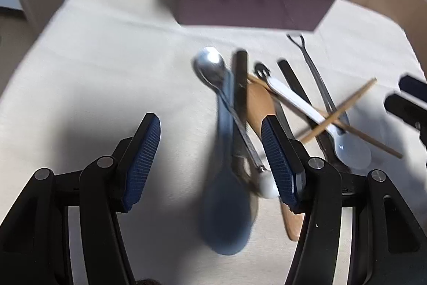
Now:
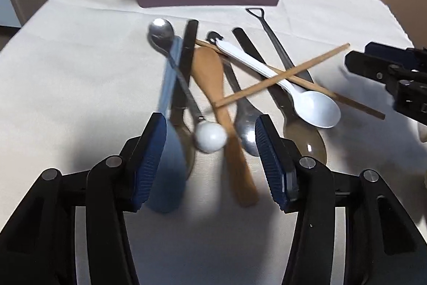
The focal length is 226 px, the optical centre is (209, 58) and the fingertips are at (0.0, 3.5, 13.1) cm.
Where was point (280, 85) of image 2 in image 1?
[326, 130]
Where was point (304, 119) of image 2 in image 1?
[342, 161]
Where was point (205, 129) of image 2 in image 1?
[267, 181]
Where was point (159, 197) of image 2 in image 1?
[216, 238]
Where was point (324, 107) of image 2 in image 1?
[359, 150]
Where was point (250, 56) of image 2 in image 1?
[296, 95]
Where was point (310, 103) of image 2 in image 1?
[347, 145]
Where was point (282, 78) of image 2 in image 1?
[329, 122]
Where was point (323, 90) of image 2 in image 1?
[358, 132]
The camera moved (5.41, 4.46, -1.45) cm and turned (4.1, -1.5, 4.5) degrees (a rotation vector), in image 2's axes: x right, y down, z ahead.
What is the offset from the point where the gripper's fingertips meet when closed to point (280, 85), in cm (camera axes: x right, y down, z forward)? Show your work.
Same point in image 1: (326, 130)
Lens distortion: too large to triangulate
Estimated depth ≈ 18.5 cm
Right of the camera ≈ 6.0 cm
Down from the camera ≈ 2.3 cm
From the fingertips = (right, down, depth) - fingertips = (6.0, 2.3, 18.5) - (0.0, 3.5, 13.1) = (6.0, -1.2, 5.4) cm
Between the fingers? no
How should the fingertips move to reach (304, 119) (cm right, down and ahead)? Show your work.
Same point in image 1: (342, 161)
Lens distortion: too large to triangulate
Estimated depth ≈ 16.4 cm
Right of the camera ≈ 7.5 cm
Down from the camera ≈ 4.8 cm
From the fingertips = (right, down, depth) - fingertips = (7.5, 4.8, 16.4) - (0.0, 3.5, 13.1) = (7.5, 1.3, 3.3) cm
Between the fingers? no
